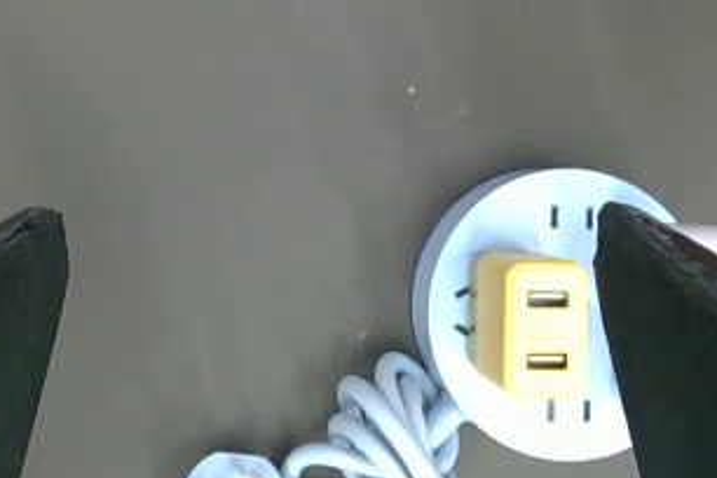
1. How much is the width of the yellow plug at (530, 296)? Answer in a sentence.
A grasp on the yellow plug at (530, 296) requires a jaw opening of about 3.7 centimetres.
